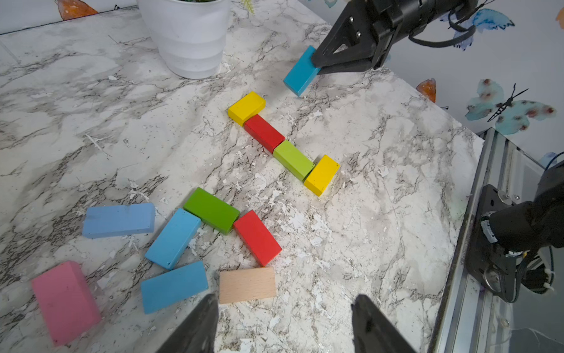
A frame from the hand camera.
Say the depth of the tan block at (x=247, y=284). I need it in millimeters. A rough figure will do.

222 mm

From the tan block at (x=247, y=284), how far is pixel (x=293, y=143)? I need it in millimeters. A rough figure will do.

212 mm

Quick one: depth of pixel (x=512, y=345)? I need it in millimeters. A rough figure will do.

272 mm

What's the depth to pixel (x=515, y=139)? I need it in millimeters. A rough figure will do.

516 mm

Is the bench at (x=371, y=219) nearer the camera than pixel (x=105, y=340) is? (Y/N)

N

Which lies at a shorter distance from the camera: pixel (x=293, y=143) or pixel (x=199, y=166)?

Pixel (x=199, y=166)

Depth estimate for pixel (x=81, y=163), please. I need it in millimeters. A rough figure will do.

257 mm

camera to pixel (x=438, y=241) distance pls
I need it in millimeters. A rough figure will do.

329 mm

